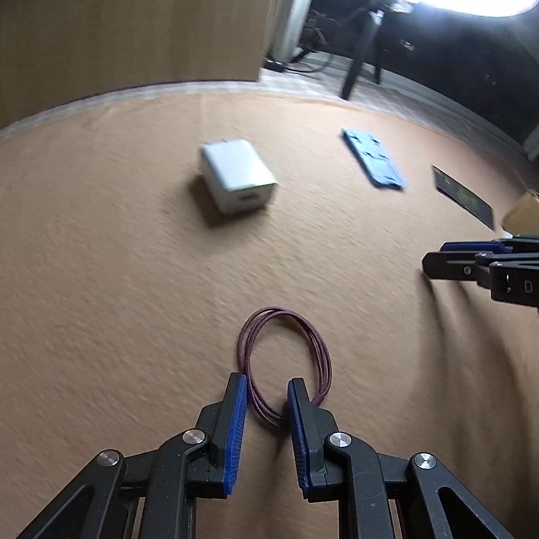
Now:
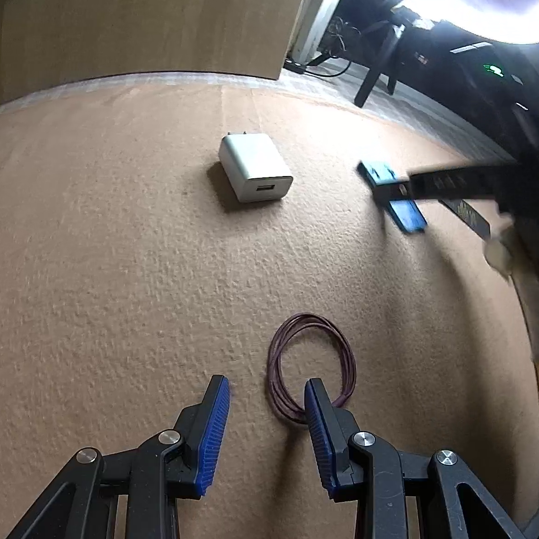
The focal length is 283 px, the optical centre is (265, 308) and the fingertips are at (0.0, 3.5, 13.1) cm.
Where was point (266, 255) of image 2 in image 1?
[254, 270]
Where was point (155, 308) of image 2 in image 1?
[142, 336]
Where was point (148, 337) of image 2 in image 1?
[137, 367]
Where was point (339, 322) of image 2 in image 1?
[336, 332]
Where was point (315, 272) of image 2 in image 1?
[308, 281]
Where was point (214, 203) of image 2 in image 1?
[197, 220]
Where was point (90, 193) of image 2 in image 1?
[74, 223]
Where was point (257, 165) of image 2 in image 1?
[237, 175]
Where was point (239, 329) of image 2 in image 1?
[230, 352]
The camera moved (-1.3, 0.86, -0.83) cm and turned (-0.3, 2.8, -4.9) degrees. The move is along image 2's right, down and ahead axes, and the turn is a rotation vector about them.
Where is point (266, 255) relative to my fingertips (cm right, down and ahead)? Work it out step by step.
In image 1: (254, 270)
Lens distortion: small
With the camera's turn undone = (254, 270) rotated by (0.3, -2.8, 4.9) degrees = (243, 267)
Shift in x = 243 - 266 = -23 px
Pixels from centre = 243 - 265 = -22 px
Depth = (focal length * move right - pixels from centre * move ahead) / shift = (283 * (-1.3) - (-22) * (-0.83)) / (-23) = (-367.9 - 18.26) / (-23) = -386.16 / (-23) = 16.8 cm
Right of the camera = (x - centre x) * depth / focal length = (266 - 265) * 16.8 / 283 = 0.1 cm
Down from the camera = (y - centre y) * depth / focal length = (255 - 308) * 16.8 / 283 = -3.1 cm
Offset = (right, down, depth) - fingertips = (0.1, -3.1, 16.8) - (0.0, 3.5, 13.1) = (0.1, -6.6, 3.7) cm
Is that point where the fingertips would close? no
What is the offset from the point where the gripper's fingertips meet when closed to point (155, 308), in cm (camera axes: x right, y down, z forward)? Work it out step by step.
In image 1: (142, 336)
Lens distortion: small
With the camera's turn undone = (142, 336) rotated by (0.3, -2.8, 4.9) degrees = (123, 324)
Shift in x = 123 - 155 = -32 px
Pixels from centre = 123 - 265 = -142 px
Depth = (focal length * move right - pixels from centre * move ahead) / shift = (283 * (-1.3) - (-142) * (-0.83)) / (-32) = (-367.9 - 117.86) / (-32) = -485.76 / (-32) = 15.2 cm
Right of the camera: about -6.3 cm
Down from the camera: about 0.0 cm
Offset = (right, down, depth) - fingertips = (-6.3, 0.0, 15.2) - (0.0, 3.5, 13.1) = (-6.3, -3.5, 2.1) cm
Is that point where the fingertips would close? no
